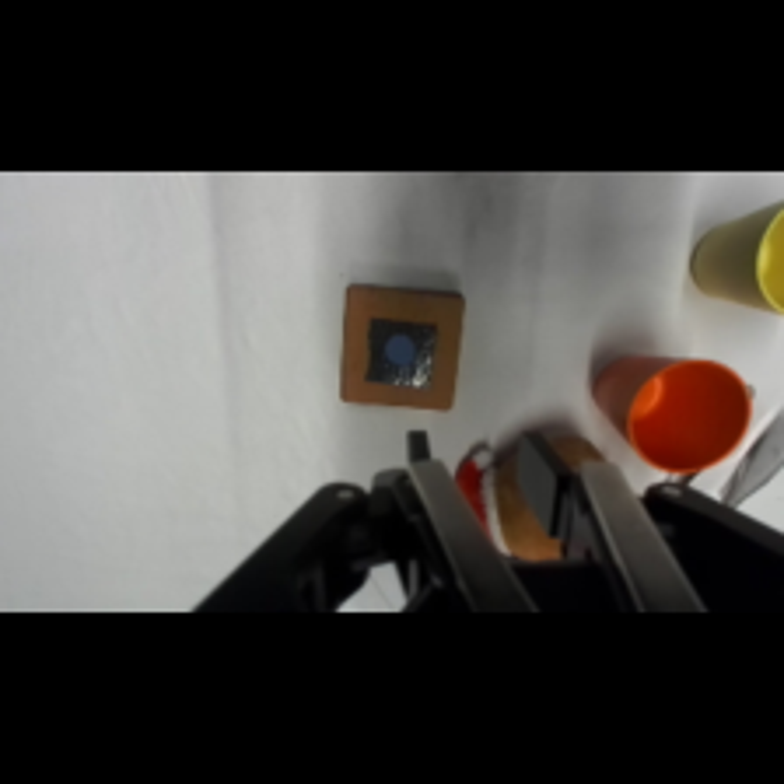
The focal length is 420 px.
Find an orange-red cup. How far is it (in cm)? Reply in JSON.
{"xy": [684, 418], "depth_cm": 32.8}
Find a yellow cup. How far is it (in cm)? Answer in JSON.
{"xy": [740, 264], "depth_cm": 27.4}
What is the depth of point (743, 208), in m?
0.32
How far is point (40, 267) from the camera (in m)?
0.34
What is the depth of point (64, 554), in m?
0.41
